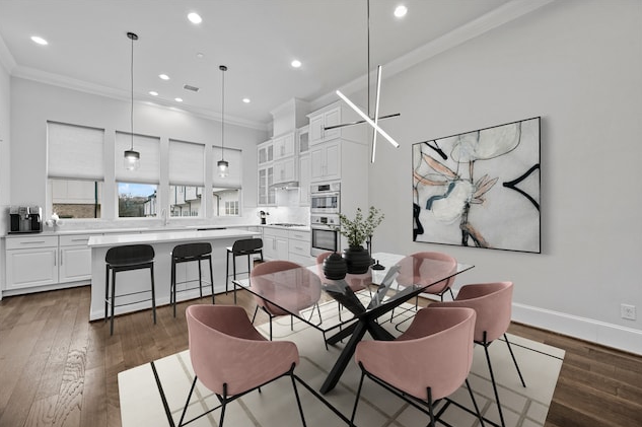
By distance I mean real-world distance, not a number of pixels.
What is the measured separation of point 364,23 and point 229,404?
3.95m

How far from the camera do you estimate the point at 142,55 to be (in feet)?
12.7

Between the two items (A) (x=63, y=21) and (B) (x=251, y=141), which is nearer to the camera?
(A) (x=63, y=21)

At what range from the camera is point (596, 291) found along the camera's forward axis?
8.39 feet

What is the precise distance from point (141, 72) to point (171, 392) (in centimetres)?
464

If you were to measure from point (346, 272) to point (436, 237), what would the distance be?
6.78 ft

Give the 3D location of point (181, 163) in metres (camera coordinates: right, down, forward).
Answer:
(-3.04, -1.08, 5.91)

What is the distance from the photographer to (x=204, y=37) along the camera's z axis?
11.3 feet

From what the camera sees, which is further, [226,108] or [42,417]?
[226,108]

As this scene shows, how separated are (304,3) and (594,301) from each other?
4135 millimetres

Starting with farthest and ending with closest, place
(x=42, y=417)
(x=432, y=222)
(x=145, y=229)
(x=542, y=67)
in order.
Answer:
(x=145, y=229)
(x=432, y=222)
(x=542, y=67)
(x=42, y=417)

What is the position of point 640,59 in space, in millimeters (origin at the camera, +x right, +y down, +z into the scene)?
(2711, -1309, 2323)

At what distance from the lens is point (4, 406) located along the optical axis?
175 cm

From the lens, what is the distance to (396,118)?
13.8ft

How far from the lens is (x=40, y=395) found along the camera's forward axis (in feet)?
6.11

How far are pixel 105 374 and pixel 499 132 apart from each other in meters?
4.38

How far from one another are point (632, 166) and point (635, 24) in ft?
3.98

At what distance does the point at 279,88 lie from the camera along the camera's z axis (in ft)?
16.4

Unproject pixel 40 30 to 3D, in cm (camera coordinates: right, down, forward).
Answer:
(-347, -225, 336)

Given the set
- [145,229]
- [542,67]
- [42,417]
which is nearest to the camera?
[42,417]

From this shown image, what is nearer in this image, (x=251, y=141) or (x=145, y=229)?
(x=145, y=229)

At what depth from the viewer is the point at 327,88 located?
198 inches

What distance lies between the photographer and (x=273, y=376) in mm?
1390
